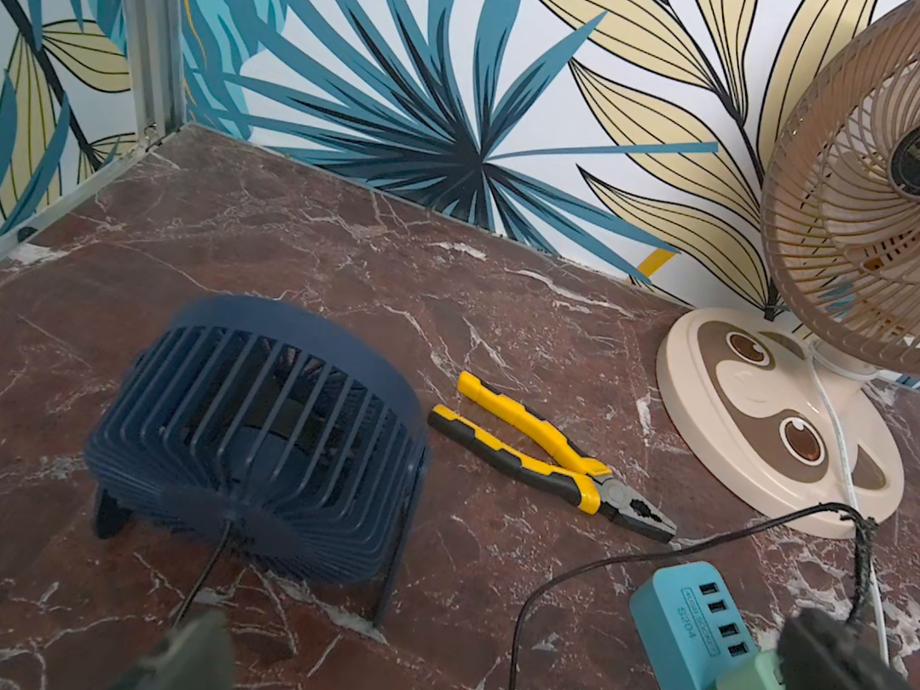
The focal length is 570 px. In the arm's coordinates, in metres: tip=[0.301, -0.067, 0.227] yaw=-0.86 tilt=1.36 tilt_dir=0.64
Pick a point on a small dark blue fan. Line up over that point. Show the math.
Small dark blue fan: at (262, 437)
Where the gripper would land: below the image
Offset right in the image: about -0.059 m
Offset up in the image: about 0.088 m
Image right, in the arm's axes = (cos(yaw), sin(yaw)) = (cos(-0.86), sin(-0.86)) = (0.652, -0.758)
Image up, in the arm's axes = (-sin(yaw), cos(yaw)) = (0.758, 0.652)
Move = offset right * image right + offset up * image up = -0.059 * (0.652, -0.758) + 0.088 * (0.758, 0.652) = (0.028, 0.102) m
Goal = tip + move = (0.301, -0.067) + (0.028, 0.102) = (0.329, 0.035) m
Distance to move = sqrt(0.028^2 + 0.102^2) = 0.106 m
Already lined up (within 0.02 m)? 0.106 >= 0.02, so no
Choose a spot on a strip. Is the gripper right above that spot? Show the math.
Strip: at (688, 641)
Where the gripper would land: below the image
Offset right in the image: about 0.172 m
Offset up in the image: about 0.091 m
Image right, in the arm's axes = (cos(yaw), sin(yaw)) = (cos(-0.86), sin(-0.86)) = (0.652, -0.758)
Image up, in the arm's axes = (-sin(yaw), cos(yaw)) = (0.758, 0.652)
Move = offset right * image right + offset up * image up = 0.172 * (0.652, -0.758) + 0.091 * (0.758, 0.652) = (0.181, -0.071) m
Goal = tip + move = (0.301, -0.067) + (0.181, -0.071) = (0.482, -0.138) m
Distance to move = sqrt(0.181^2 + (-0.071)^2) = 0.194 m
Lined up (within 0.02 m)? 0.194 >= 0.02, so no
